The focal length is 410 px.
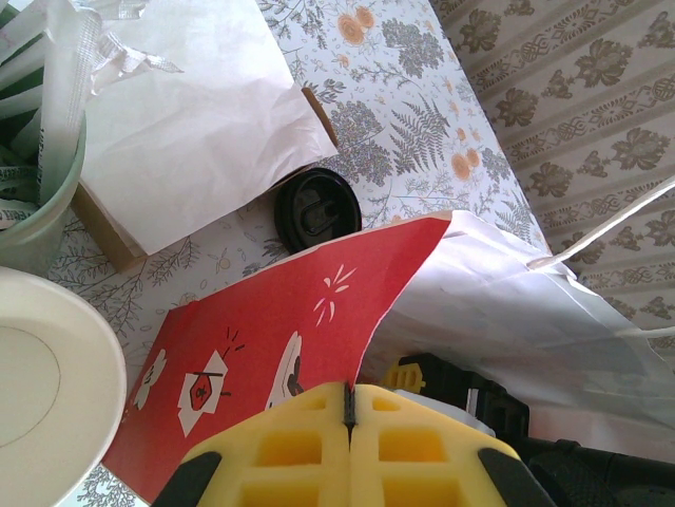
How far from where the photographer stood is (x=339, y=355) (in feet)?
0.347

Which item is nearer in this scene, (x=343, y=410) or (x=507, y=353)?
(x=343, y=410)

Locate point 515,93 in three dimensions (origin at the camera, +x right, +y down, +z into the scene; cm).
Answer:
(29.6, -27.3, 69.3)

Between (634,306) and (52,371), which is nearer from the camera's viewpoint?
(52,371)

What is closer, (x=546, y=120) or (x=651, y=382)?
(x=651, y=382)

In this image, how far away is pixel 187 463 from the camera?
61mm

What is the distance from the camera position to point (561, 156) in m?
0.693

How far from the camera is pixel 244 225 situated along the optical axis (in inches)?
14.50

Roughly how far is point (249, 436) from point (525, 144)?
77.2 centimetres

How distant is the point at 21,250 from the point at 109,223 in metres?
0.090

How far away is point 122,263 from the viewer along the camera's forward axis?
278 millimetres

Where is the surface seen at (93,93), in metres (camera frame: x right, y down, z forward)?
(-0.081, -0.053, 0.133)

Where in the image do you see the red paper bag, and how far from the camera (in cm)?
[275,329], 14.5 cm

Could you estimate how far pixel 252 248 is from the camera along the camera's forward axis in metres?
0.369

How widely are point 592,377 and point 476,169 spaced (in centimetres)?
45.9

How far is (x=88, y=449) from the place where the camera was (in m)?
0.148

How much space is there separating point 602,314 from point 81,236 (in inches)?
12.64

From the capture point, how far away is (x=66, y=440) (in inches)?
6.82

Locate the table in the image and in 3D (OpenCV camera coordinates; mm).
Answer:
(422, 106), at (113, -206, 571)
